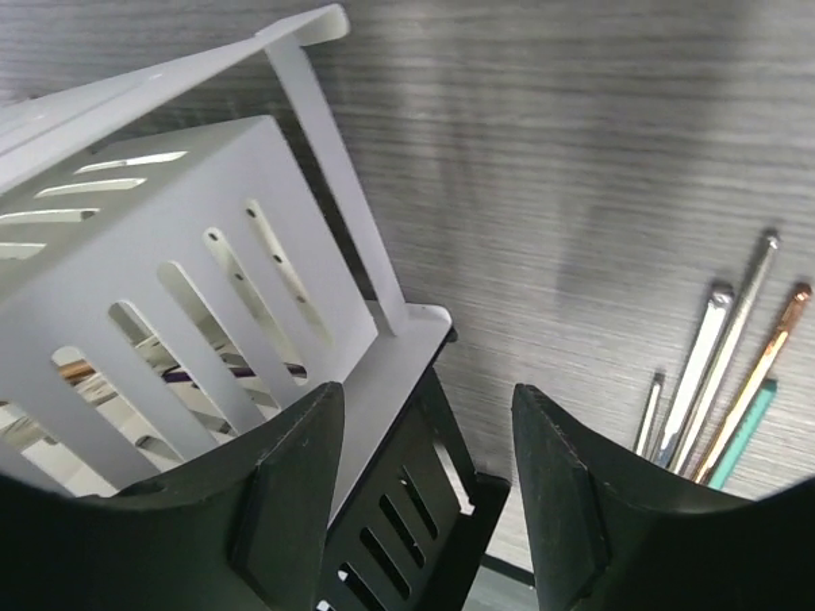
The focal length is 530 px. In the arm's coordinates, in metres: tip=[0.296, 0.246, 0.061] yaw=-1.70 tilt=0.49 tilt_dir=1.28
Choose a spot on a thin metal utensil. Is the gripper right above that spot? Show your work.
Thin metal utensil: at (719, 304)
Where the gripper would land: (488, 294)
Gap right in the image ≈ 0.065 m
Gap up in the image ≈ 0.024 m
Image right, in the arm's axes = (cos(yaw), sin(yaw)) = (cos(-1.70), sin(-1.70)) = (-0.129, -0.992)
Image up, in the arm's axes = (-sin(yaw), cos(yaw)) = (0.992, -0.129)
Move = gap right × image right + gap up × image up = 0.065 × (-0.129, -0.992) + 0.024 × (0.992, -0.129) = (0.015, -0.068) m
New position = tip + move = (0.296, 0.246) + (0.015, -0.068) = (0.311, 0.178) m
Distance to move = √(0.015² + (-0.068)²) = 0.070 m
Lined up (within 0.02 m)? 0.070 ≥ 0.02, so no
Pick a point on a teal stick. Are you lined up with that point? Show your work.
Teal stick: at (767, 392)
Where the gripper would land: (488, 294)
Gap right in the image ≈ 0.087 m
Gap up in the image ≈ -0.003 m
Image right, in the arm's axes = (cos(yaw), sin(yaw)) = (cos(-1.70), sin(-1.70)) = (-0.129, -0.992)
Image up, in the arm's axes = (-sin(yaw), cos(yaw)) = (0.992, -0.129)
Move = gap right × image right + gap up × image up = 0.087 × (-0.129, -0.992) + (-0.003) × (0.992, -0.129) = (-0.014, -0.086) m
New position = tip + move = (0.296, 0.246) + (-0.014, -0.086) = (0.282, 0.160) m
Distance to move = √((-0.014)² + (-0.086)²) = 0.087 m
Lined up (within 0.02 m)? 0.087 ≥ 0.02, so no
